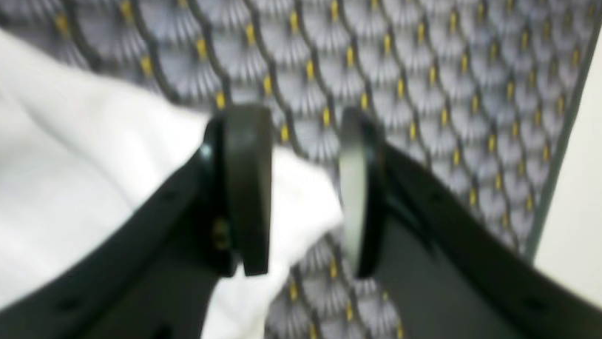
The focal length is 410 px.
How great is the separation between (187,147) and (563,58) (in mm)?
282

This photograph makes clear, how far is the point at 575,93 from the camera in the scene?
30.7cm

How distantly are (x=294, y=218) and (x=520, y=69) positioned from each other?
0.641 ft

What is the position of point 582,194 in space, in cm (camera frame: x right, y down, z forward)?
(22.1, 1.9, 31.5)

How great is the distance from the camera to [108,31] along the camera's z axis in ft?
0.613

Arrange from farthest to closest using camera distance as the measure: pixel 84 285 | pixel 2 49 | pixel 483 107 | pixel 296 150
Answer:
1. pixel 483 107
2. pixel 296 150
3. pixel 2 49
4. pixel 84 285

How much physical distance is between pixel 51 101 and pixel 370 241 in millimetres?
159

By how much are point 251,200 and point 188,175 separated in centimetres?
1.6

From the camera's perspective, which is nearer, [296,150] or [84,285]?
[84,285]

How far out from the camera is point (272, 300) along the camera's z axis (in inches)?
8.85

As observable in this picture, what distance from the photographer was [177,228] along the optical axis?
0.079 m

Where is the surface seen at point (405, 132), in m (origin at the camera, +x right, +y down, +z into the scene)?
(0.065, -0.023, 0.251)

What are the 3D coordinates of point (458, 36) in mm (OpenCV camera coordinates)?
(102, -86, 261)

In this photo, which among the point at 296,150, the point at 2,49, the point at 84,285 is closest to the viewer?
the point at 84,285

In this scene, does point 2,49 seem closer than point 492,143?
Yes

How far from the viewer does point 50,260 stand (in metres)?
0.183

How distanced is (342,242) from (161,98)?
0.417 ft

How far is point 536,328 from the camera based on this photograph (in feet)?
0.171

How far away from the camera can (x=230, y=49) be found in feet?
0.681

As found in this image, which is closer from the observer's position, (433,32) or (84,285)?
(84,285)

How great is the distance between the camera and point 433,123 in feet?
0.846

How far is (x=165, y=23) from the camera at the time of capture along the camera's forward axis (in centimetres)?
19.5

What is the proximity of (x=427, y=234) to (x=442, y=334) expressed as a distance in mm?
18
